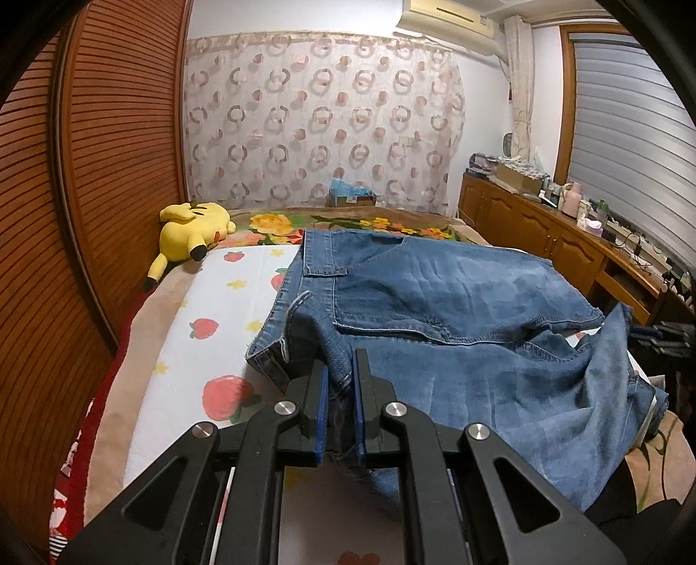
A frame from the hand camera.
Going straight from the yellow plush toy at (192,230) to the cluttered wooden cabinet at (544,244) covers 1.8m.
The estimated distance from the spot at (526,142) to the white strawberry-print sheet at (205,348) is 2.4m.
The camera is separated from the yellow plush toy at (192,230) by 0.8m.
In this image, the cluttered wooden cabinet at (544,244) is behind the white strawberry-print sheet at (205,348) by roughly 1.1m.
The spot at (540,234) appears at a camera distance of 1.3m.
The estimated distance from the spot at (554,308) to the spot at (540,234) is 1.4m.
